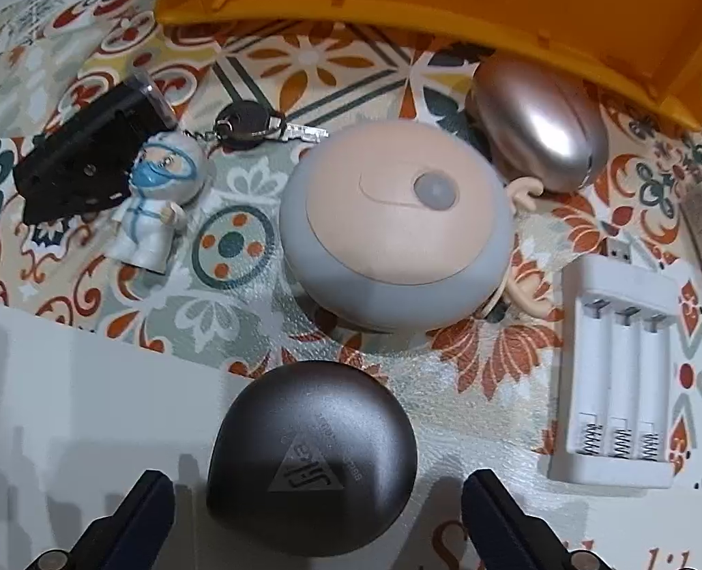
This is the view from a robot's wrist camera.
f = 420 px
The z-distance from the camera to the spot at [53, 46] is 203 millimeters.
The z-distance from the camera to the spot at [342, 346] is 133 millimeters.
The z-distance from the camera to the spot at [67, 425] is 126 millimeters.
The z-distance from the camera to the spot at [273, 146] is 158 millimeters.
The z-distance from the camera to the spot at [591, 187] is 151 millimeters.
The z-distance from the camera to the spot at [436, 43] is 177 millimeters.
